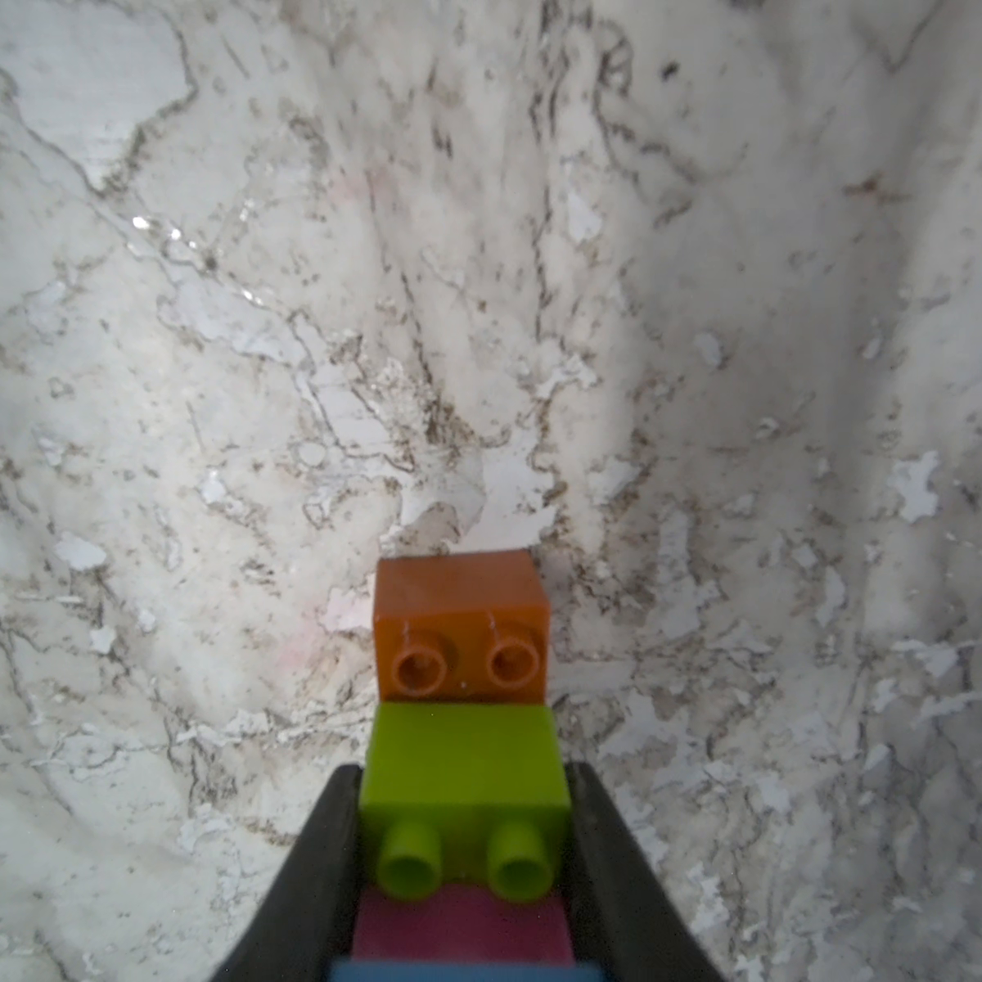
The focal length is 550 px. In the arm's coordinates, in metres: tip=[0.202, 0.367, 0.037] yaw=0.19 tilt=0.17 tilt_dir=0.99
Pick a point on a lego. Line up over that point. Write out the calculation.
Lego: at (457, 849)
Spot straight below the gripper: (453, 802)
Gap right in the image ~ -0.001 m
Gap up in the image ~ 0.006 m (as if seen from straight overhead; perspective puts the point's pixel below the landing spot)
Image right, in the arm's axes = (cos(yaw), sin(yaw)) = (cos(0.19), sin(0.19)) = (0.982, 0.189)
Image up, in the arm's axes = (-sin(yaw), cos(yaw)) = (-0.189, 0.982)
Move = gap right * image right + gap up * image up = -0.001 * (0.982, 0.189) + 0.006 * (-0.189, 0.982) = (-0.002, 0.006) m
Goal = tip + move = (0.202, 0.367) + (-0.002, 0.006) = (0.200, 0.373) m
Length of the move = sqrt((-0.002)**2 + 0.006**2) = 0.006 m
Already lined up (within 0.02 m)? 0.006 < 0.02, so yes
